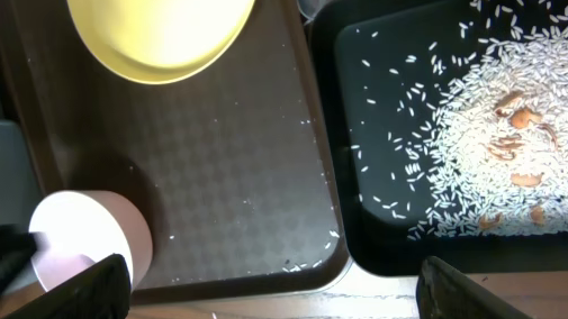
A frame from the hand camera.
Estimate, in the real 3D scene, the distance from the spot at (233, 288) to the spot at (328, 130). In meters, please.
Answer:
0.167 m.
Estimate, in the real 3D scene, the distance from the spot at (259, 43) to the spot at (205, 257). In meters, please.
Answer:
0.196 m.
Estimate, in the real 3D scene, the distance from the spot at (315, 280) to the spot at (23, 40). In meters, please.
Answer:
0.371 m.
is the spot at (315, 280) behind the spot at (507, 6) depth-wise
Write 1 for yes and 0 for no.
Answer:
1
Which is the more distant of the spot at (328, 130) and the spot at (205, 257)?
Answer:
The spot at (205, 257).
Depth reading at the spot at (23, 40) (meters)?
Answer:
0.357 m.
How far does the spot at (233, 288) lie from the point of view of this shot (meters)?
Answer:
0.328 m.
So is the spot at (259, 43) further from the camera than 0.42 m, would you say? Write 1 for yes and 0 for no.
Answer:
0
